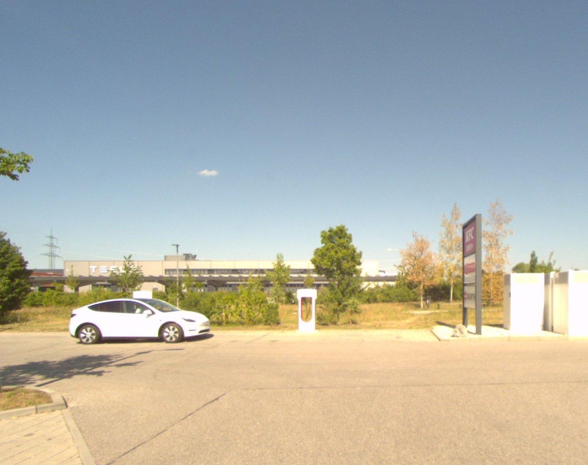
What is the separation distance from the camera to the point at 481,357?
8529mm

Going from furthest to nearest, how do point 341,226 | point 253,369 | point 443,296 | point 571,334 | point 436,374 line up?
point 443,296 → point 341,226 → point 571,334 → point 253,369 → point 436,374

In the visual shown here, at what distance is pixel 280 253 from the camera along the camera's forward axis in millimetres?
40795

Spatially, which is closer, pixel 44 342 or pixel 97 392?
pixel 97 392

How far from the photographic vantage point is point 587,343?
34.5ft

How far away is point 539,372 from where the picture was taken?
6.59m

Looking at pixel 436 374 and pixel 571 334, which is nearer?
pixel 436 374

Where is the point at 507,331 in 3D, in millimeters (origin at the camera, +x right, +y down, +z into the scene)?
(8512, 3792, 13357)

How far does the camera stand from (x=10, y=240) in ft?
88.4

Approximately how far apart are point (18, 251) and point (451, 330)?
83.1ft

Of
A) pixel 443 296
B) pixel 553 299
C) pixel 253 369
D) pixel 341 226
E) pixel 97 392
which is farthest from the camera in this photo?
pixel 443 296

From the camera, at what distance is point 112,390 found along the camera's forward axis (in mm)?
7431

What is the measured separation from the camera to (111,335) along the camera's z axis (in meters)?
14.5

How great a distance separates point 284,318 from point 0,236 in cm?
1816

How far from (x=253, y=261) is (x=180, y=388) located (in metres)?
76.5

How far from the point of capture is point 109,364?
10427mm

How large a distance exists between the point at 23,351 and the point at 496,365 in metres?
14.9

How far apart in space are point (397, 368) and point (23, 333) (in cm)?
1811

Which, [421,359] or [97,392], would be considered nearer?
[97,392]

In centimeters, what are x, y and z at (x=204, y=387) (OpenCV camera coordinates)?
(-160, 287, 718)

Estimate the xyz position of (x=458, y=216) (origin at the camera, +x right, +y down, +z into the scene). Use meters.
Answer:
(14.84, -1.63, 32.41)

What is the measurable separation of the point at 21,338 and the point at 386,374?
1703cm

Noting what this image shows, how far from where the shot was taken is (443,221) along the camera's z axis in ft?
109
